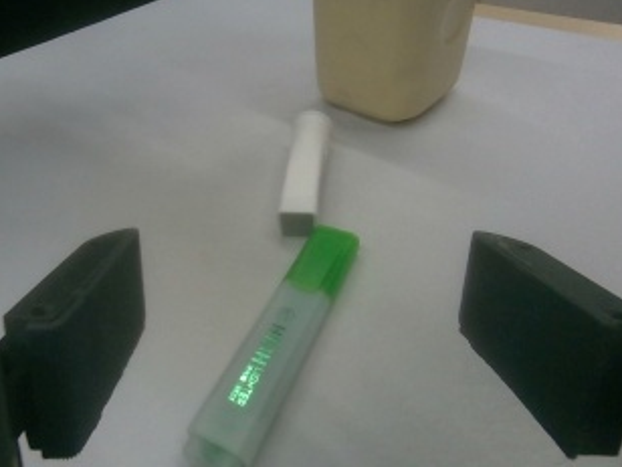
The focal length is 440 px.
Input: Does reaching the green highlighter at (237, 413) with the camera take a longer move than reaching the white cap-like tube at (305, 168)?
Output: no
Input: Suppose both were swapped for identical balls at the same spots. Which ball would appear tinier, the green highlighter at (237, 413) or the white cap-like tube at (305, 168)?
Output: the white cap-like tube
